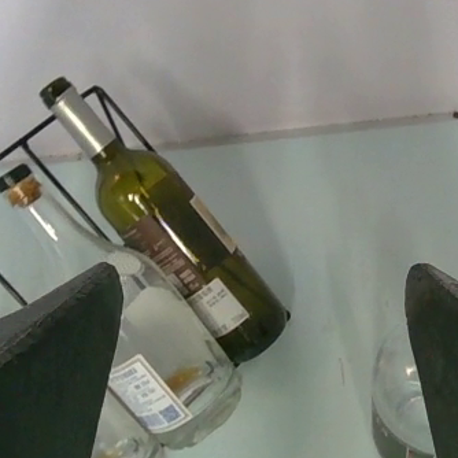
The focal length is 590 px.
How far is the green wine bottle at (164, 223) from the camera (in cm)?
50.2
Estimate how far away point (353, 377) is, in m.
0.540
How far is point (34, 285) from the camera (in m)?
0.654
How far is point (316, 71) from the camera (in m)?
0.713
